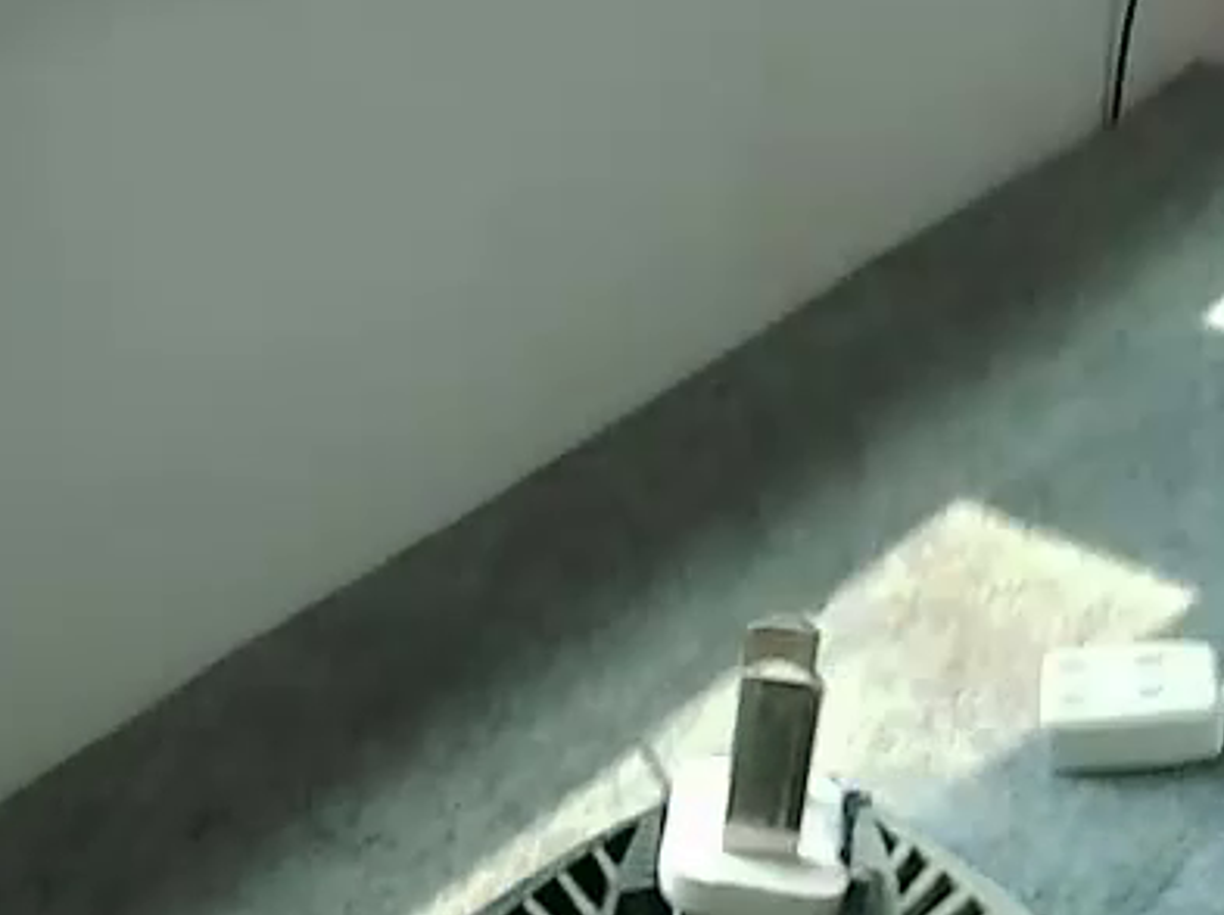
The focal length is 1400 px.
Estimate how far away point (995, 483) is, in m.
0.492
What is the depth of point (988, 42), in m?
0.605
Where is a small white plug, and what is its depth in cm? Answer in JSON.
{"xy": [1150, 704], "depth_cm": 38.0}
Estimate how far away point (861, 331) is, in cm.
57.5
